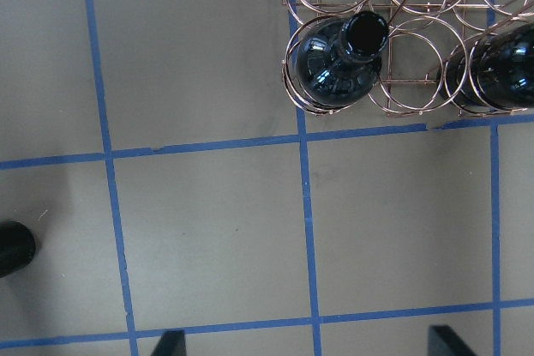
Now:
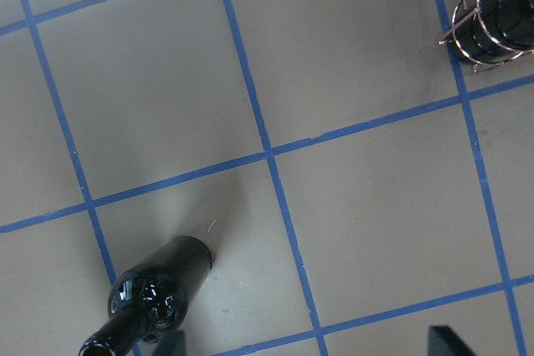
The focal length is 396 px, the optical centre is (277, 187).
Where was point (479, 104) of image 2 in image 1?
[315, 146]
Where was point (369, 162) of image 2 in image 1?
[204, 182]
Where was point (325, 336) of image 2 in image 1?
[138, 340]
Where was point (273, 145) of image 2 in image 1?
[113, 148]
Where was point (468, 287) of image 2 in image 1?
[279, 316]
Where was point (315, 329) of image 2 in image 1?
[130, 332]
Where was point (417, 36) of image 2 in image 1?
[268, 71]
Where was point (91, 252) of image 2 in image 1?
out of view
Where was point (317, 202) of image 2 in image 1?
[149, 210]
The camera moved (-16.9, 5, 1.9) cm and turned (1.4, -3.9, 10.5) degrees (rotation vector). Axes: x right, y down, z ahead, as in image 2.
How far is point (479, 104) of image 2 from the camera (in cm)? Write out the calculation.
Match in image 1: (315, 146)
Lens distortion: small
With the camera's turn undone = (315, 146) rotated by (-1.4, 3.9, -10.5) degrees = (335, 147)
Shift in x = 335 − 479 = -144 px
Pixels from centre = 335 − 277 = 58 px
Depth = (focal length × move right − pixels from centre × move ahead) ÷ shift = (396 × (-16.9) − 58 × 1.9) ÷ (-144) = (-6692.4 − 110.2) ÷ (-144) = -6802.6 ÷ (-144) = 47.2 cm
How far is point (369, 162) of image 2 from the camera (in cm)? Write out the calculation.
Match in image 1: (204, 182)
Lens distortion: small
With the camera's turn undone = (204, 182) rotated by (-1.4, 3.9, -10.5) degrees = (233, 202)
Shift in x = 233 − 369 = -136 px
Pixels from centre = 233 − 277 = -44 px
Depth = (focal length × move right − pixels from centre × move ahead) ÷ shift = (396 × (-16.9) − (-44) × 1.9) ÷ (-136) = (-6692.4 − (-83.6)) ÷ (-136) = -6608.8 ÷ (-136) = 48.6 cm
